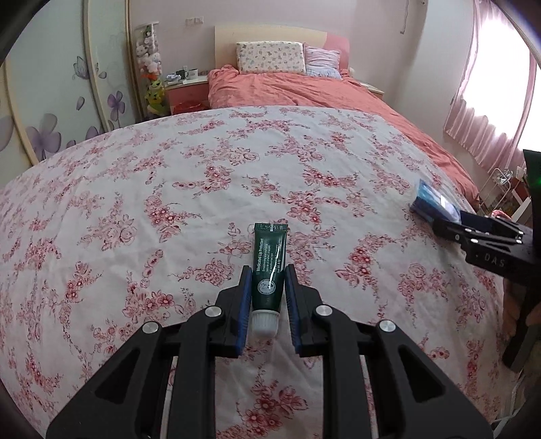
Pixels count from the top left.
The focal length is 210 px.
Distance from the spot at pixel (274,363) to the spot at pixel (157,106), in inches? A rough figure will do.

approx. 91 in

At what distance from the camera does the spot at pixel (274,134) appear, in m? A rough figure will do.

approx. 0.26 m

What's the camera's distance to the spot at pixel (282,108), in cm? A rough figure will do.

approx. 34 cm

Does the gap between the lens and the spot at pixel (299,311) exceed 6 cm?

yes

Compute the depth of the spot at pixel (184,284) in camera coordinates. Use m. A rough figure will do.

approx. 0.13 m

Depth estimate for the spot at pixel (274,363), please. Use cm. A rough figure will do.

approx. 10 cm

